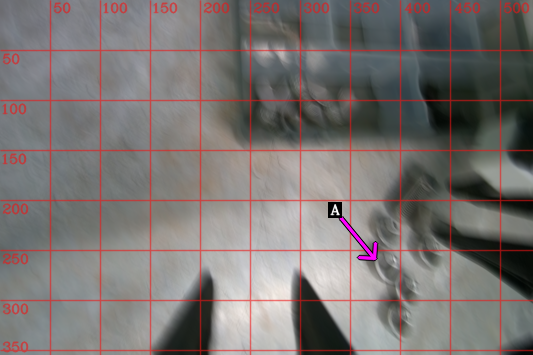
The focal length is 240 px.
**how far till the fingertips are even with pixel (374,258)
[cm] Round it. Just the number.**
9

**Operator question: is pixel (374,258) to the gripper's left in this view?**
no

